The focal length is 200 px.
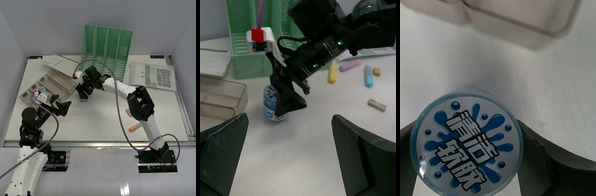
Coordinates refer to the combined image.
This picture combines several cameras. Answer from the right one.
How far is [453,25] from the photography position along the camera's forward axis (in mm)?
191

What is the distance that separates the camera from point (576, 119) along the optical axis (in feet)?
0.653

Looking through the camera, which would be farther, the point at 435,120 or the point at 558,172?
the point at 435,120

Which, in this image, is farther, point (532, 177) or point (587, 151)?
point (587, 151)

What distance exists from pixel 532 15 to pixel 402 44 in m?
0.133

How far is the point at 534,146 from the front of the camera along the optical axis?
0.307 ft

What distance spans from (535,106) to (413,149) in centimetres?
13.0

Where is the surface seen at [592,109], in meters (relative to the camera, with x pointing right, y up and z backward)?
(0.091, -0.011, -0.198)

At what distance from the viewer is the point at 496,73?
195 mm

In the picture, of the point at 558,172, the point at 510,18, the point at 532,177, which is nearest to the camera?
the point at 558,172

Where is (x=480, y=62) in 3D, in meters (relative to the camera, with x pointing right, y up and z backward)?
(-0.018, 0.035, -0.194)

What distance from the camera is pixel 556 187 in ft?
0.217

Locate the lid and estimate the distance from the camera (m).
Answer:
(466, 148), 0.102 m

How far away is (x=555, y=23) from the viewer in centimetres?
19.2

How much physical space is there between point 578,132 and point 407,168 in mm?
162

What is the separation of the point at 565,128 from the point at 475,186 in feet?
0.413

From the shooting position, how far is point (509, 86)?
196mm

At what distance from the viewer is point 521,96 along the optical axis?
7.75 inches
